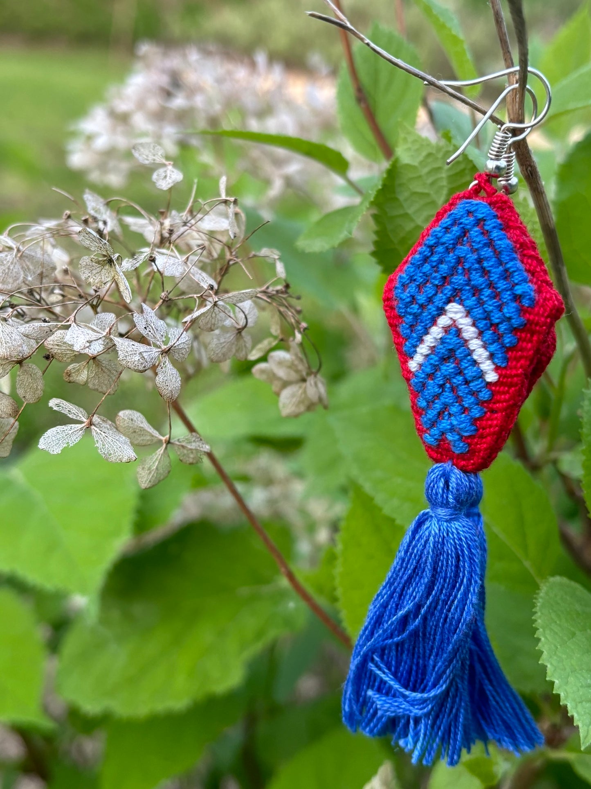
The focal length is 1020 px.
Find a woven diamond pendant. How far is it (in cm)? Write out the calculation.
Position in the image: (471, 325)
Opposite edges: (461, 469), (481, 178)
Size in the image = √((481 − 461)² + (469 − 178)²) = 292 px
Real size ≈ 3.7 cm
Depth = focal length × real size ÷ size in the image = 1020 × 3.7 ÷ 292 = 12.9 cm
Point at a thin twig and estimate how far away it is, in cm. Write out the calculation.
Position in the image: (267, 537)
Opposite edges: (172, 405), (347, 646)
Size in the image = √((347 − 172)² + (646 − 405)²) = 298 px
Real size ≈ 4.7 cm
Depth = focal length × real size ÷ size in the image = 1020 × 4.7 ÷ 298 = 16.1 cm
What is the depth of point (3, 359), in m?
0.13
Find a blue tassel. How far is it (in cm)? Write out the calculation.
Position in the image: (435, 640)
Opposite edges: (430, 763), (440, 464)
Size in the image = √((440 − 430)² + (763 − 464)²) = 299 px
Real size ≈ 3.9 cm
Depth = focal length × real size ÷ size in the image = 1020 × 3.9 ÷ 299 = 13.3 cm
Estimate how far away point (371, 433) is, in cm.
16.9
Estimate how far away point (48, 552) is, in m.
0.20
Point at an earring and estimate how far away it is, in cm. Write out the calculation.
Position in the image: (461, 428)
Opposite edges: (423, 759), (499, 73)
Size in the image = √((499 − 423)² + (759 − 73)²) = 690 px
Real size ≈ 8.9 cm
Depth = focal length × real size ÷ size in the image = 1020 × 8.9 ÷ 690 = 13.2 cm
